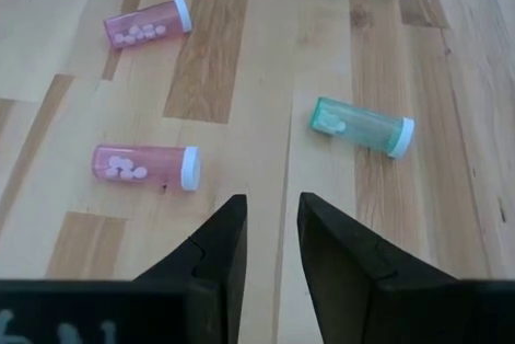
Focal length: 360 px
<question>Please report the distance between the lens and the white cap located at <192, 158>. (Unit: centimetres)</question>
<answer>roughly 21.1 centimetres</answer>
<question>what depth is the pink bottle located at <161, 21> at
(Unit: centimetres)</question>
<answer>roughly 26.9 centimetres</answer>
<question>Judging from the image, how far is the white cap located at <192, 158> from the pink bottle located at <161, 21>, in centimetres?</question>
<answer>roughly 12.2 centimetres</answer>
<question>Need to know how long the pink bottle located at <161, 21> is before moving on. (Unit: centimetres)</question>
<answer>roughly 6.3 centimetres</answer>
